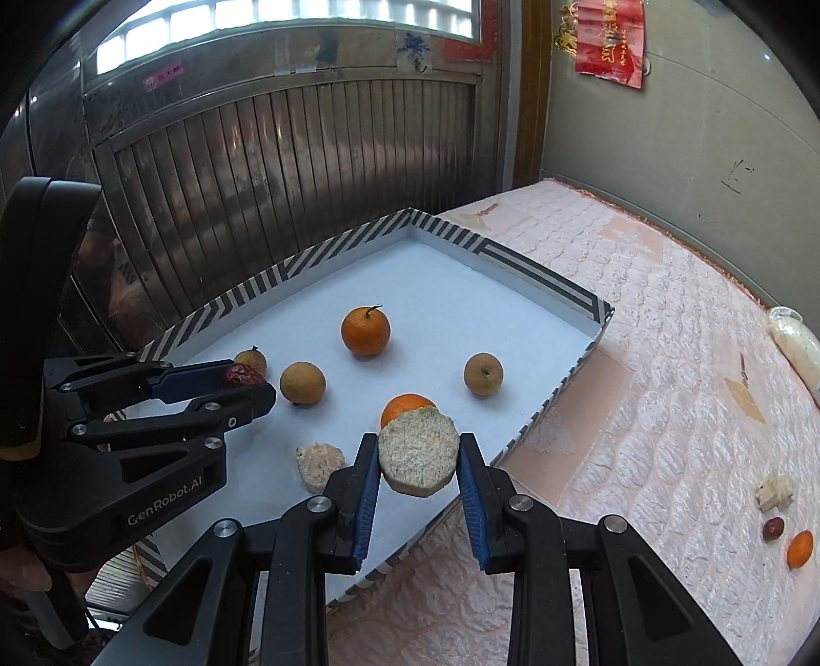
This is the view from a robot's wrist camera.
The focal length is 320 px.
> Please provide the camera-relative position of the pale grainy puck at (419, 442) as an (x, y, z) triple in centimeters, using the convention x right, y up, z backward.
0.3, -2.8, -11.0
